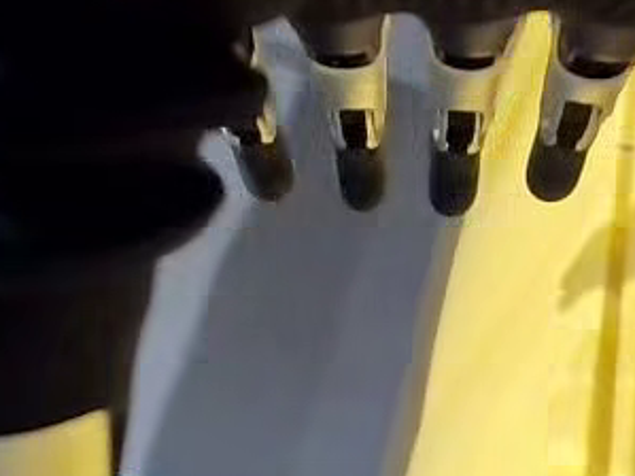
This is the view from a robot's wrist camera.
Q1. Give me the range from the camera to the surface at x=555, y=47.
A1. 13.9 cm

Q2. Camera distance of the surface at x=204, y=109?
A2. 7.8 cm

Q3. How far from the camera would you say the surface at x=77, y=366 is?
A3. 8.2 cm

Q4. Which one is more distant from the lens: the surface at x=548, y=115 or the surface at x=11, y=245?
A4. The surface at x=548, y=115

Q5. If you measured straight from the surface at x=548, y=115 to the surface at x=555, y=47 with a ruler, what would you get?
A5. 2.3 cm

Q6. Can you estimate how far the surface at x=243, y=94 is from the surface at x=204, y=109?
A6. 0.5 cm

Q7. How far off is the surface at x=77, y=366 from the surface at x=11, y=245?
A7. 1.7 cm

